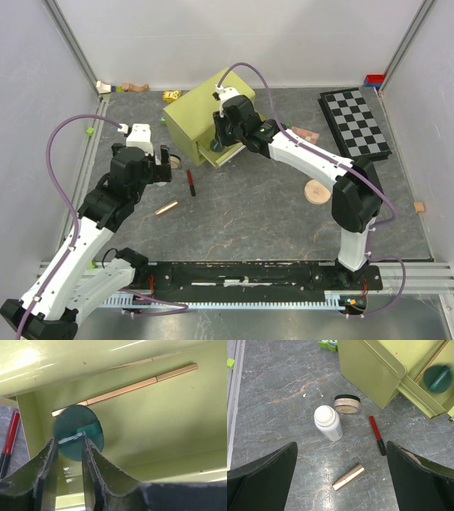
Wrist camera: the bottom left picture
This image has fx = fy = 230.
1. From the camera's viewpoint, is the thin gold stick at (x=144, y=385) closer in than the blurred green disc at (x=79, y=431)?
No.
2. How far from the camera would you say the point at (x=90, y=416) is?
About 21.5 cm.
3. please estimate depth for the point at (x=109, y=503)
About 6.6 cm.
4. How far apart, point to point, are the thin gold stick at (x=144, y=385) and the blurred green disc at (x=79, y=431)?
About 8.4 cm.
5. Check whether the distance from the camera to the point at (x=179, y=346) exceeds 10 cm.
Yes.
